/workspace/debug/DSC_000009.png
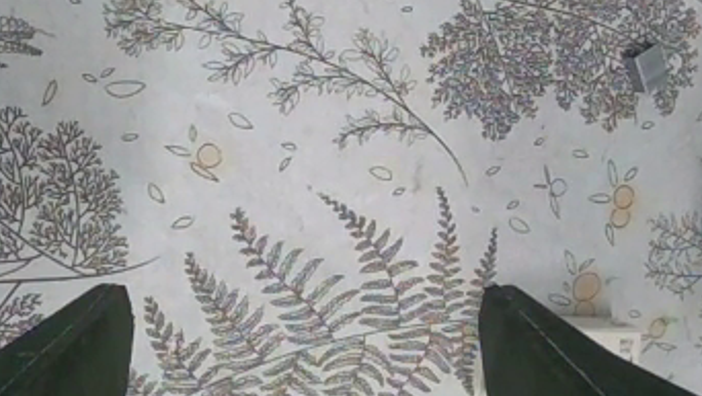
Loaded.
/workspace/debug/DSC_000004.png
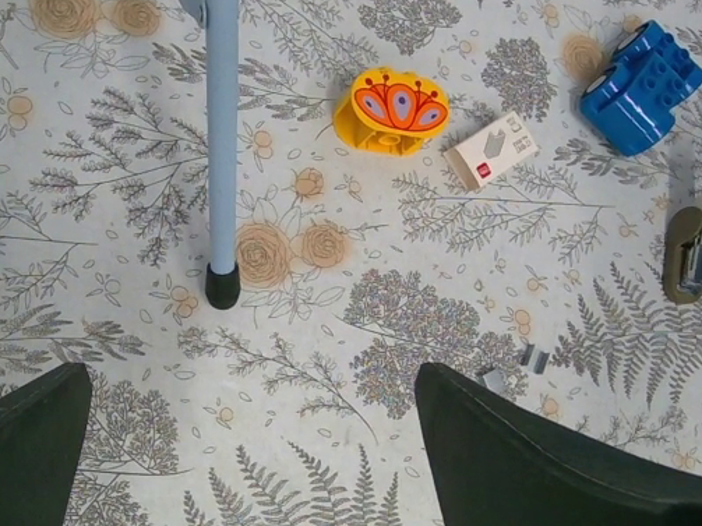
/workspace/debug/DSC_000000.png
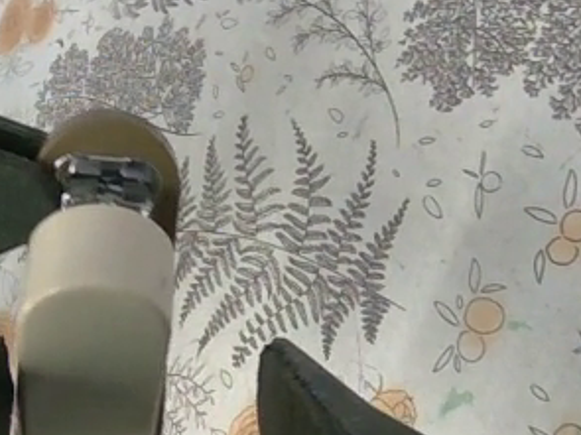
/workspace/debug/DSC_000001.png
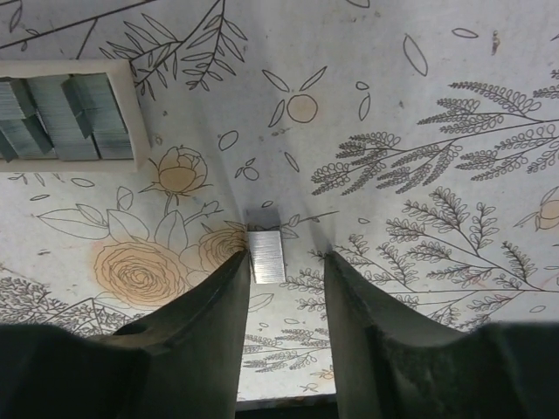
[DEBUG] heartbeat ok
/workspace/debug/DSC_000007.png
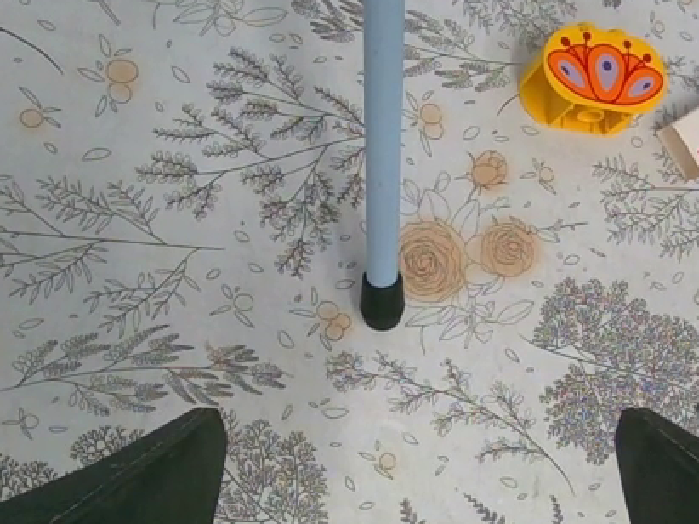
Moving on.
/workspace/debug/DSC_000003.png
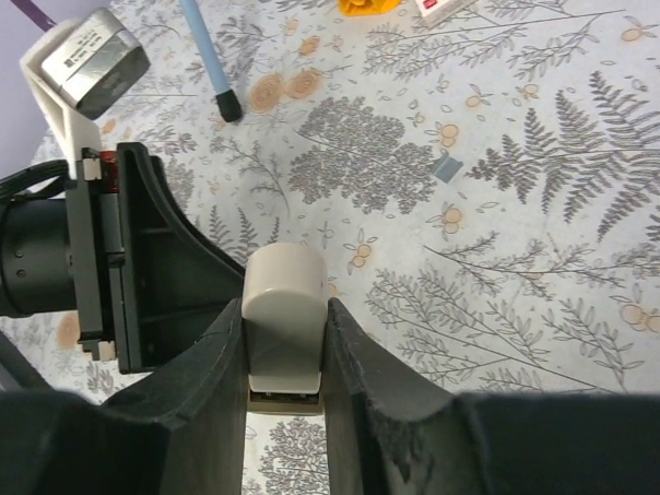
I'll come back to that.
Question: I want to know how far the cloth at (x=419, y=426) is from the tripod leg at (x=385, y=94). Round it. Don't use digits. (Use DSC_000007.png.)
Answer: Fifteen centimetres.

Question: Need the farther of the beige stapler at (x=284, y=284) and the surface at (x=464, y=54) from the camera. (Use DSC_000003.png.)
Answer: The surface at (x=464, y=54).

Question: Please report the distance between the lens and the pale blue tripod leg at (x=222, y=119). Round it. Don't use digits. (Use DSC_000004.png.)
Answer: Twenty-six centimetres.

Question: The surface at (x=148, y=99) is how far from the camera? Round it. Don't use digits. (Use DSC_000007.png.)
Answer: Thirty-four centimetres.

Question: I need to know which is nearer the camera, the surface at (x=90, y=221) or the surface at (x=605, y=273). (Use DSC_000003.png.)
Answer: The surface at (x=90, y=221).

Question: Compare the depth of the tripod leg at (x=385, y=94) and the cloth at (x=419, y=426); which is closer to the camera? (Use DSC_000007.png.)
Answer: The tripod leg.

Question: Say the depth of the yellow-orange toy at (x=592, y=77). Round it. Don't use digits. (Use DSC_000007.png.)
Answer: Thirty-four centimetres.

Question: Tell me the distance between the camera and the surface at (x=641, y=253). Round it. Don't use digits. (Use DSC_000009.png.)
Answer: Thirty-five centimetres.

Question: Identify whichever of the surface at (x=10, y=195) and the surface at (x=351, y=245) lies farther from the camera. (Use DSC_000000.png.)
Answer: The surface at (x=351, y=245).

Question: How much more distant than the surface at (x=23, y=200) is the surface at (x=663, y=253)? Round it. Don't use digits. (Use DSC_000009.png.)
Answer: Eleven centimetres.

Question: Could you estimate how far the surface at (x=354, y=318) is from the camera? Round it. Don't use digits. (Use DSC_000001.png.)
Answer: Eight centimetres.

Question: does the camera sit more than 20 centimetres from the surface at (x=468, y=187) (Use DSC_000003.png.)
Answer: Yep.

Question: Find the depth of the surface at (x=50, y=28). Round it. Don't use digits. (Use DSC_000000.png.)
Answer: Fifty-one centimetres.

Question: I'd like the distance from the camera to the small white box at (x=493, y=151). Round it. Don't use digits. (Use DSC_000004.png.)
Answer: Forty centimetres.

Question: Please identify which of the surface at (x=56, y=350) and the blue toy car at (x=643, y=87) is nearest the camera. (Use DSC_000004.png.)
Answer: The surface at (x=56, y=350).

